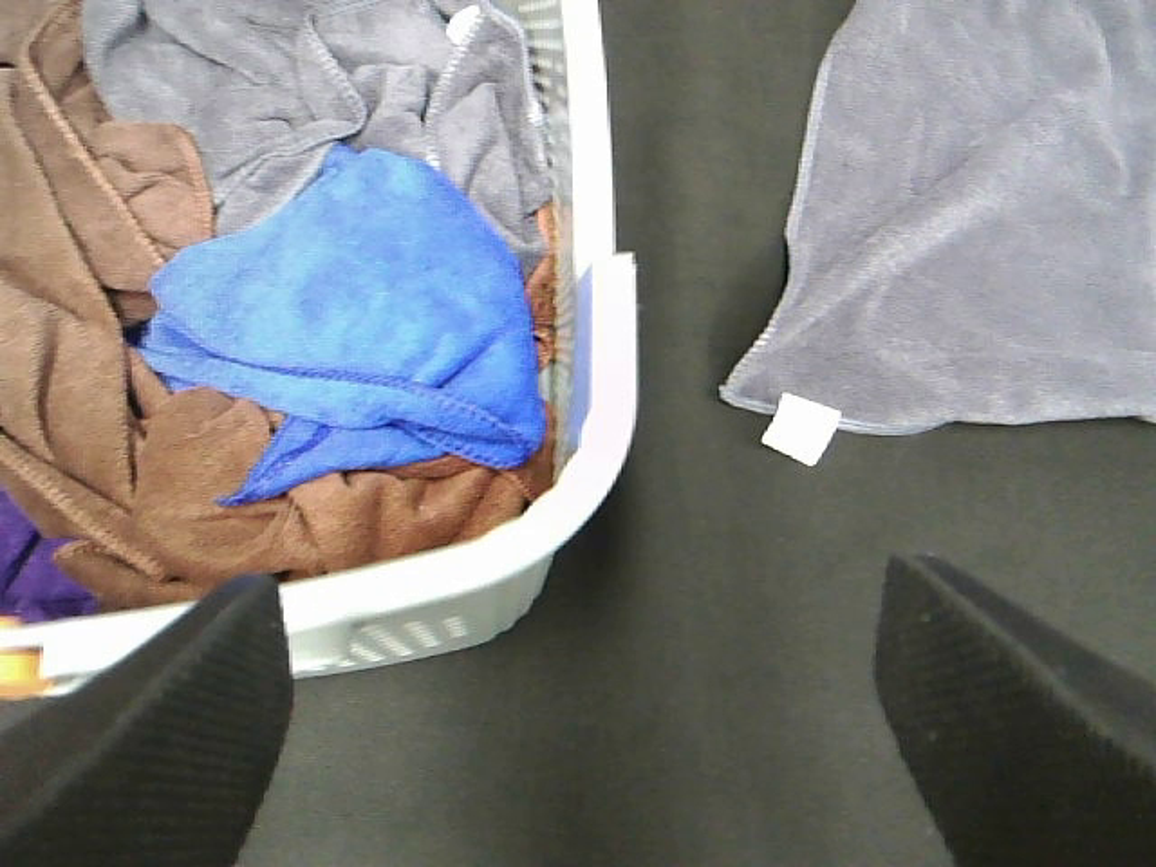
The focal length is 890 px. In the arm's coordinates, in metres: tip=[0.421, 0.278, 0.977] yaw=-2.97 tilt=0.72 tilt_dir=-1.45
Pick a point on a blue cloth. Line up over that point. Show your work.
Blue cloth: pixel (367, 311)
Spot straight below the gripper: (526, 691)
Gap right in the picture ≈ -0.067 m
Gap up in the picture ≈ 0.135 m
Picture right, in the arm's axes = (cos(yaw), sin(yaw)) = (cos(-2.97), sin(-2.97)) = (-0.985, -0.171)
Picture up, in the arm's axes = (-sin(yaw), cos(yaw)) = (0.171, -0.985)
Move = gap right · picture right + gap up · picture up = -0.067 · (-0.985, -0.171) + 0.135 · (0.171, -0.985) = (0.089, -0.122) m
Target = tip + move = (0.421, 0.278) + (0.089, -0.122) = (0.510, 0.156) m
Length of the move = √(0.089² + (-0.122)²) = 0.151 m
Lined up before the move (within 0.02 m)? 0.151 ≥ 0.02, so no
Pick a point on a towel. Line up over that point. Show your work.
Towel: pixel (972, 221)
Spot straight below the gripper: (526, 691)
Gap right in the picture ≈ 0.212 m
Gap up in the picture ≈ 0.224 m
Picture right, in the arm's axes = (cos(yaw), sin(yaw)) = (cos(-2.97), sin(-2.97)) = (-0.985, -0.171)
Picture up, in the arm's axes = (-sin(yaw), cos(yaw)) = (0.171, -0.985)
Move = gap right · picture right + gap up · picture up = 0.212 · (-0.985, -0.171) + 0.224 · (0.171, -0.985) = (-0.171, -0.257) m
Target = tip + move = (0.421, 0.278) + (-0.171, -0.257) = (0.250, 0.021) m
Length of the move = √((-0.171)² + (-0.257)²) = 0.309 m
Lined up before the move (within 0.02 m)? 0.309 ≥ 0.02, so no
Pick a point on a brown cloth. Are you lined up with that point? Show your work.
Brown cloth: pixel (118, 465)
Spot straight below the gripper: (526, 691)
Gap right in the picture ≈ -0.148 m
Gap up in the picture ≈ 0.073 m
Picture right, in the arm's axes = (cos(yaw), sin(yaw)) = (cos(-2.97), sin(-2.97)) = (-0.985, -0.171)
Picture up, in the arm's axes = (-sin(yaw), cos(yaw)) = (0.171, -0.985)
Move = gap right · picture right + gap up · picture up = -0.148 · (-0.985, -0.171) + 0.073 · (0.171, -0.985) = (0.158, -0.047) m
Target = tip + move = (0.421, 0.278) + (0.158, -0.047) = (0.579, 0.231) m
Length of the move = √(0.158² + (-0.047)²) = 0.165 m
Lined up (within 0.02 m)? 0.165 ≥ 0.02, so no
